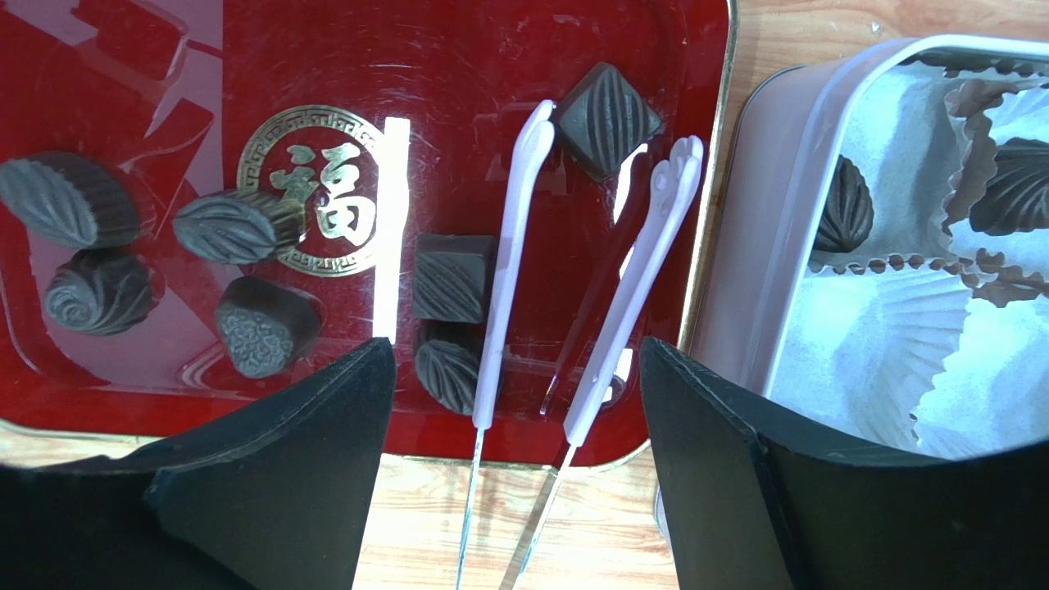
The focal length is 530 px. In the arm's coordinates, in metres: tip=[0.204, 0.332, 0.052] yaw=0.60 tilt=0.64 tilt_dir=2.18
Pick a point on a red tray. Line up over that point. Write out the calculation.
Red tray: pixel (308, 74)
Spot straight below the gripper: (517, 319)
Error right in the picture: about -0.063 m
Error up in the picture: about 0.080 m
Picture right, in the arm's axes = (cos(yaw), sin(yaw)) = (cos(0.60), sin(0.60)) = (0.825, 0.565)
Picture up, in the arm's axes = (-sin(yaw), cos(yaw)) = (-0.565, 0.825)
Move = error right * picture right + error up * picture up = -0.063 * (0.825, 0.565) + 0.080 * (-0.565, 0.825) = (-0.097, 0.030) m
Target = tip + move = (0.204, 0.332) + (-0.097, 0.030) = (0.107, 0.362) m
Distance to move = sqrt((-0.097)^2 + 0.030^2) = 0.102 m
Lined up before the move (within 0.02 m)? 0.102 >= 0.02, so no
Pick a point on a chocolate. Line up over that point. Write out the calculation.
Chocolate: pixel (453, 277)
Spot straight below the gripper: (517, 319)
Error right in the picture: about -0.019 m
Error up in the picture: about 0.018 m
Picture right, in the arm's axes = (cos(yaw), sin(yaw)) = (cos(0.60), sin(0.60)) = (0.825, 0.565)
Picture up, in the arm's axes = (-sin(yaw), cos(yaw)) = (-0.565, 0.825)
Move = error right * picture right + error up * picture up = -0.019 * (0.825, 0.565) + 0.018 * (-0.565, 0.825) = (-0.026, 0.004) m
Target = tip + move = (0.204, 0.332) + (-0.026, 0.004) = (0.178, 0.336) m
Distance to move = sqrt((-0.026)^2 + 0.004^2) = 0.026 m
Lined up before the move (within 0.02 m)? 0.026 >= 0.02, so no
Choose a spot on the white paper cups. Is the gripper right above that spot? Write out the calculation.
White paper cups: pixel (911, 320)
Spot straight below the gripper: (517, 319)
Error right in the picture: about 0.120 m
Error up in the picture: about 0.005 m
Picture right, in the arm's axes = (cos(yaw), sin(yaw)) = (cos(0.60), sin(0.60)) = (0.825, 0.565)
Picture up, in the arm's axes = (-sin(yaw), cos(yaw)) = (-0.565, 0.825)
Move = error right * picture right + error up * picture up = 0.120 * (0.825, 0.565) + 0.005 * (-0.565, 0.825) = (0.096, 0.072) m
Target = tip + move = (0.204, 0.332) + (0.096, 0.072) = (0.300, 0.404) m
Distance to move = sqrt(0.096^2 + 0.072^2) = 0.120 m
Lined up (within 0.02 m)? 0.120 >= 0.02, so no
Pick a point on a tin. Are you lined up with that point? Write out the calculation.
Tin: pixel (763, 270)
Spot straight below the gripper: (517, 319)
Error right in the picture: about 0.065 m
Error up in the picture: about 0.024 m
Picture right, in the arm's axes = (cos(yaw), sin(yaw)) = (cos(0.60), sin(0.60)) = (0.825, 0.565)
Picture up, in the arm's axes = (-sin(yaw), cos(yaw)) = (-0.565, 0.825)
Move = error right * picture right + error up * picture up = 0.065 * (0.825, 0.565) + 0.024 * (-0.565, 0.825) = (0.040, 0.057) m
Target = tip + move = (0.204, 0.332) + (0.040, 0.057) = (0.244, 0.389) m
Distance to move = sqrt(0.040^2 + 0.057^2) = 0.070 m
Lined up (within 0.02 m)? 0.070 >= 0.02, so no
